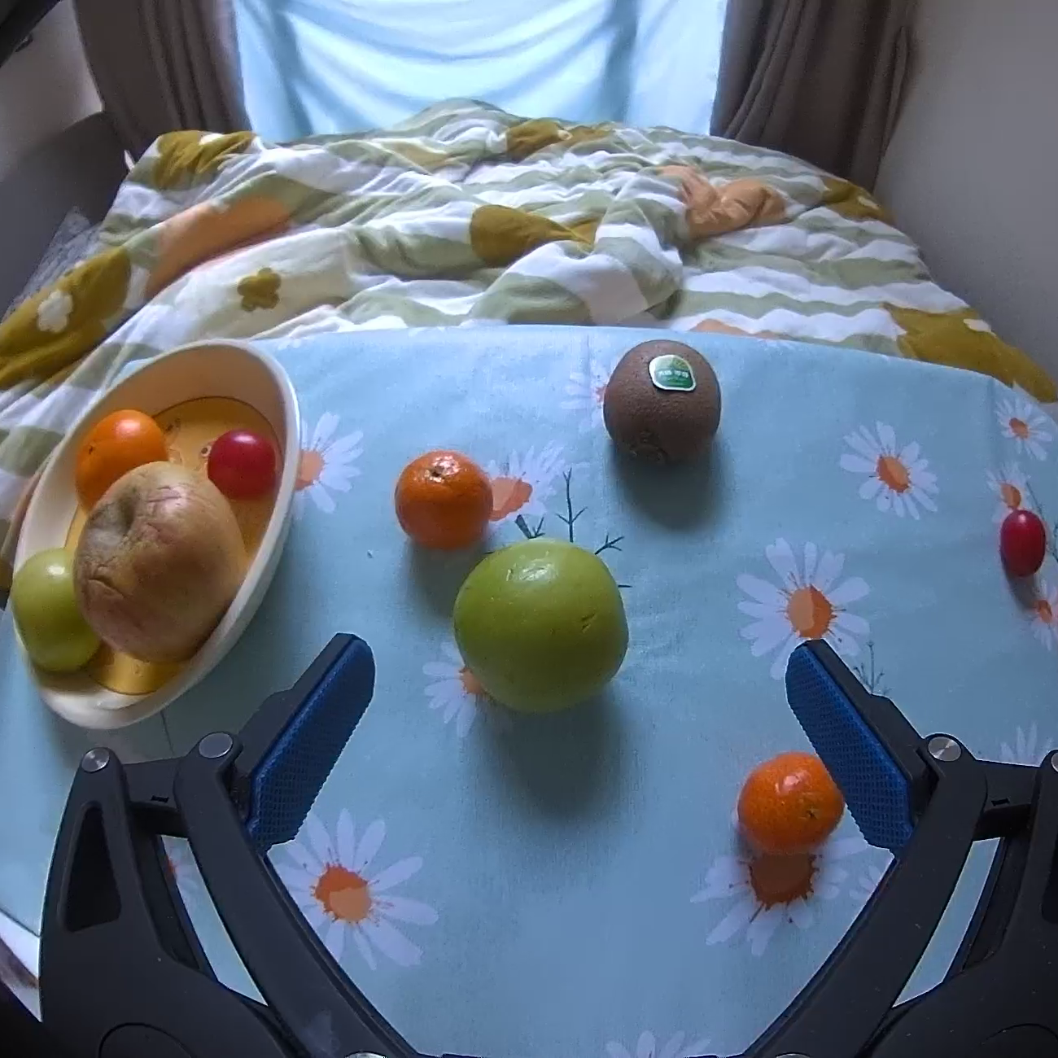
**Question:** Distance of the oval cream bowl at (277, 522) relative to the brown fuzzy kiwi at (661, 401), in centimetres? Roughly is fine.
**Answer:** Somewhere around 15 centimetres.

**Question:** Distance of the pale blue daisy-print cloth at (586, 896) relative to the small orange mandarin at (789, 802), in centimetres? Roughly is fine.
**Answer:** Somewhere around 7 centimetres.

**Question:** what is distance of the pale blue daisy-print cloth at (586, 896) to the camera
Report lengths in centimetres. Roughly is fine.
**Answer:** The camera is 13 centimetres from the pale blue daisy-print cloth at (586, 896).

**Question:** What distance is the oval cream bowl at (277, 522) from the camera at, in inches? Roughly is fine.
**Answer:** Roughly 6 inches from the viewpoint.

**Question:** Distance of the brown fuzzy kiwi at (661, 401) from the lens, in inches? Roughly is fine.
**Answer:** About 8 inches.

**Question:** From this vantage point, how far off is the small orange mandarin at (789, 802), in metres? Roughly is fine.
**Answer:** 0.12 metres.

